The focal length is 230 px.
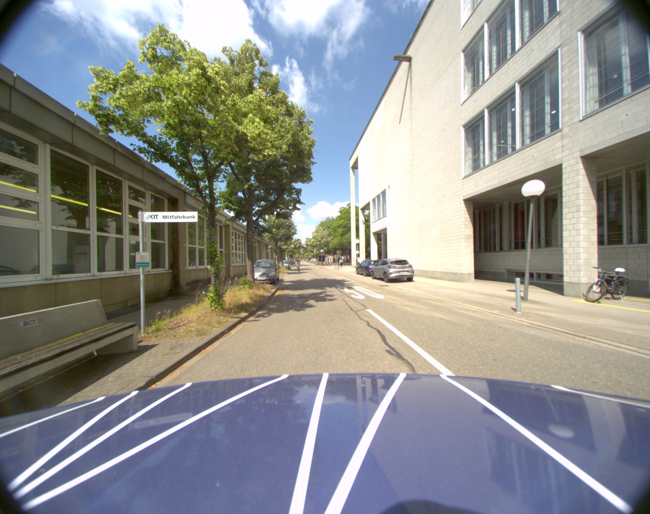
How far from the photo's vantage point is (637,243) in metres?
9.53

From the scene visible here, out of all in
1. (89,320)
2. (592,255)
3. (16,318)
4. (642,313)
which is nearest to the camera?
(89,320)

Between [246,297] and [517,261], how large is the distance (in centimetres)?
1415

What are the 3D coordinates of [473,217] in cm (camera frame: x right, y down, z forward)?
(1045, -296, 1617)

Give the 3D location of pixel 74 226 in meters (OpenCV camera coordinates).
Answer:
(-10.32, -1.35, 9.37)

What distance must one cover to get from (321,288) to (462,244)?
333 inches

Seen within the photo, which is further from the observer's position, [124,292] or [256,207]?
[256,207]

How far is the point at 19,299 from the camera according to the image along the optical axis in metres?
4.59

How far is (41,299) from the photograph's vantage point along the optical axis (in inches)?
195

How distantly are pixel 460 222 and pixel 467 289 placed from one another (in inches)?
158

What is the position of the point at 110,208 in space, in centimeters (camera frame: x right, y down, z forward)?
(-905, -213, 957)

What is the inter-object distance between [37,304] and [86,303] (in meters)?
1.15

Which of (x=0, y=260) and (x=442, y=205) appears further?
(x=442, y=205)

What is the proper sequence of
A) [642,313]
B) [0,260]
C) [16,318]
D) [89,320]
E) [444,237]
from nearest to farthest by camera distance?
[89,320]
[16,318]
[642,313]
[0,260]
[444,237]

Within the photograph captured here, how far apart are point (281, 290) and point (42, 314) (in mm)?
8800

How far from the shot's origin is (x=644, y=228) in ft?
25.9

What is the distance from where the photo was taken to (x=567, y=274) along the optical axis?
7935mm

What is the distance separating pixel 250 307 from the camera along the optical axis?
7.68 m

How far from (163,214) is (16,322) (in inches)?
244

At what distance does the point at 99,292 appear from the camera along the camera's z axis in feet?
21.1

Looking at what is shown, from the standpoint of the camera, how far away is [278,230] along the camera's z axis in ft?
83.2

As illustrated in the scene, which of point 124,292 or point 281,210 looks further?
point 281,210

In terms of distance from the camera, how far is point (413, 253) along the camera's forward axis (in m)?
18.6
